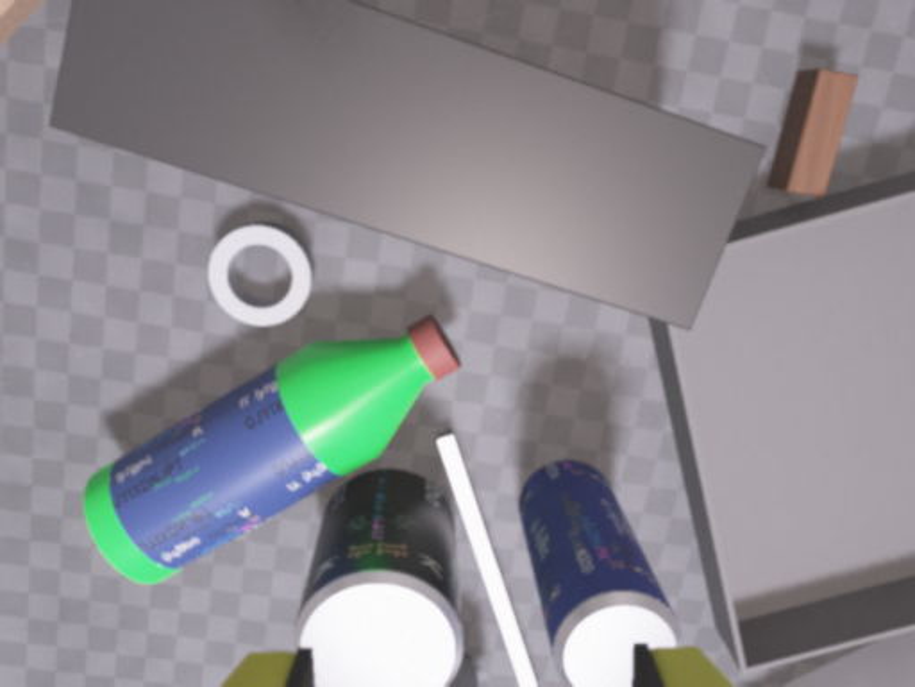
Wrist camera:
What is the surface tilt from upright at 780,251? About 90 deg
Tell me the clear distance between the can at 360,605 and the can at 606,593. About 36mm
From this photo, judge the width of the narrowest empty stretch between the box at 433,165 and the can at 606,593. About 108mm
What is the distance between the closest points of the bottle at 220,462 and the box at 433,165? About 45mm
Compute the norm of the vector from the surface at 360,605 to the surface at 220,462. About 93mm
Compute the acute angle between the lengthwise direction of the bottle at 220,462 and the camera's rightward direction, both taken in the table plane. About 31 deg
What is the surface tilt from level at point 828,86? About 1 deg
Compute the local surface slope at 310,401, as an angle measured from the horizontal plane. About 27 deg
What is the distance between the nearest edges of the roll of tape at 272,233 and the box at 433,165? About 31mm
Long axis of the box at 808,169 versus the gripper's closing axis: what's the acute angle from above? About 79 deg
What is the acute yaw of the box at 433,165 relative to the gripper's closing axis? About 19 deg
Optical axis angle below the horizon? About 74 deg
